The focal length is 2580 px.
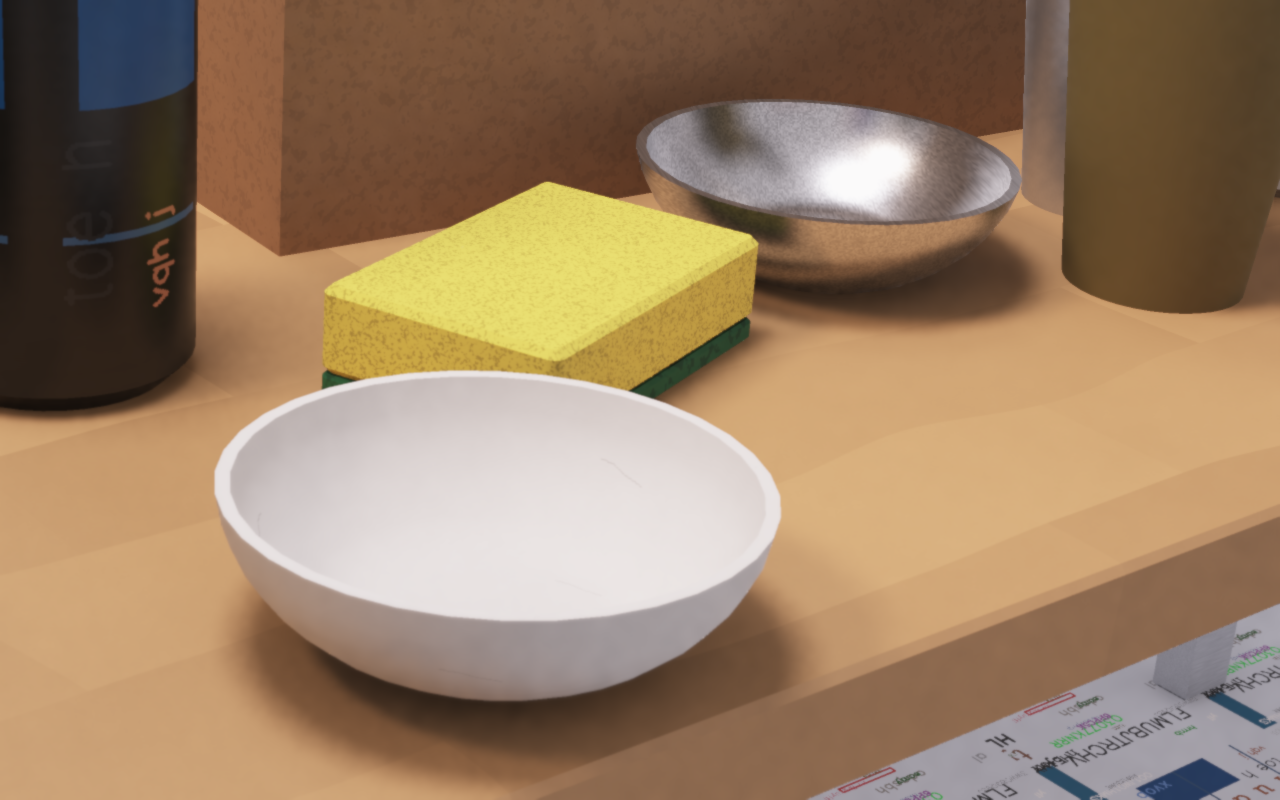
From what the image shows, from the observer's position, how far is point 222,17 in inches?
28.58

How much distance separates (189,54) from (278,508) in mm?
127

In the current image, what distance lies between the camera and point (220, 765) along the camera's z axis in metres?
0.483

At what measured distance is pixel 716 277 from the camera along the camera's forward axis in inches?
26.21

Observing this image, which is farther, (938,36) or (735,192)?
(938,36)

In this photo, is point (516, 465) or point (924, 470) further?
point (924, 470)

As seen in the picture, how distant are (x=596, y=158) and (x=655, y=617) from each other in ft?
1.051

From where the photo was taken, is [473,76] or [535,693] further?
[473,76]

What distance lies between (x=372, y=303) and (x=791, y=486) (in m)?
0.110

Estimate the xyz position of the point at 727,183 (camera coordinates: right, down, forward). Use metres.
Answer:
(0.026, -0.065, 0.776)

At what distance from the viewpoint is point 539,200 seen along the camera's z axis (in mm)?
697

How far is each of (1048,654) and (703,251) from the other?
0.152m

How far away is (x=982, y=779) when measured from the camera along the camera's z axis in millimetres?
2266

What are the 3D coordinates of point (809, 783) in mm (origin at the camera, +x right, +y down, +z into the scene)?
(35, 80, 538)

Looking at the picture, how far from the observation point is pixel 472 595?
0.543 metres

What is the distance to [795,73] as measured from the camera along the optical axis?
81.7 centimetres

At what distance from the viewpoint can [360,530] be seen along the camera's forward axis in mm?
555
